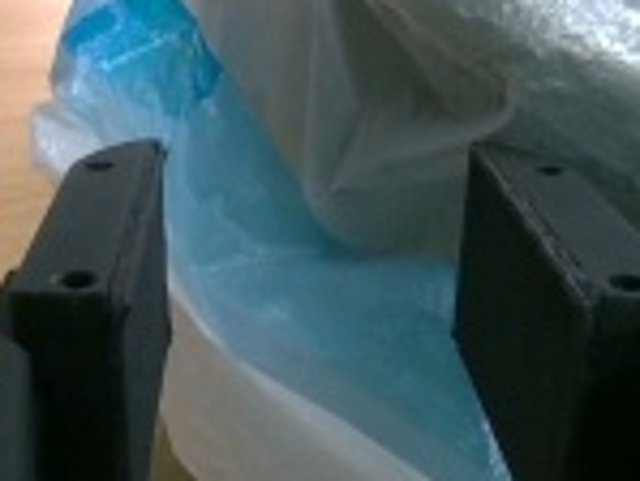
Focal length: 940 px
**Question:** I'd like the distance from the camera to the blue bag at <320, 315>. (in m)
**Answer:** 0.134 m

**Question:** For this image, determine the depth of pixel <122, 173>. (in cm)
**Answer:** 10.1 cm

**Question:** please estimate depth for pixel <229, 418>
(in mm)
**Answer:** 140 mm

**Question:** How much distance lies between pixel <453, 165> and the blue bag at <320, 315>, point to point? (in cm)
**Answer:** 2.9 cm

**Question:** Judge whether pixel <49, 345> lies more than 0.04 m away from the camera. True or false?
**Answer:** True

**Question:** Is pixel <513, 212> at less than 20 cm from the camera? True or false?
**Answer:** True

